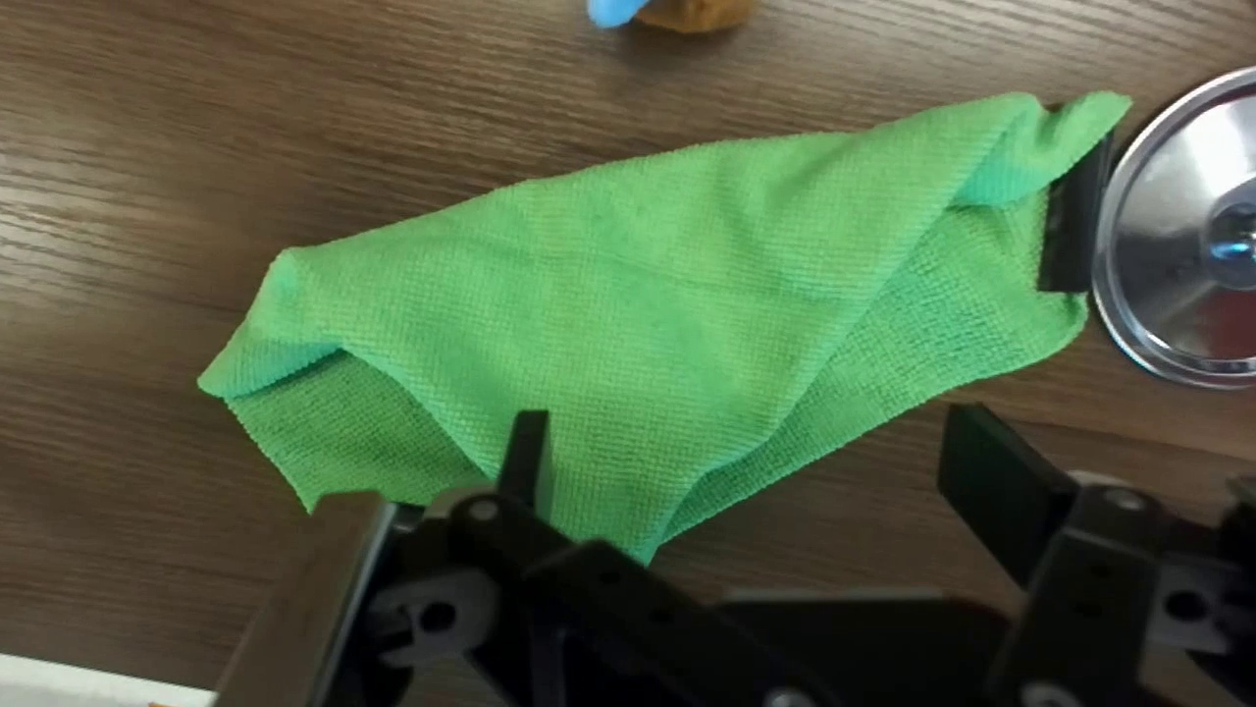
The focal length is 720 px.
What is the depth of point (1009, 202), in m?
0.219
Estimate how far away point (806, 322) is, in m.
0.217
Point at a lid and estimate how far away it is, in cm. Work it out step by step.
Position in the image: (1162, 246)
Edges: (1173, 104), (1173, 380)
Size in pixels = 380 - 104 = 276 px
Real size ≈ 8.9 cm
Distance = focal length * real size / size in pixels = 720 * 8.9 / 276 = 23.2 cm
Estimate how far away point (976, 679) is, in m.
0.082
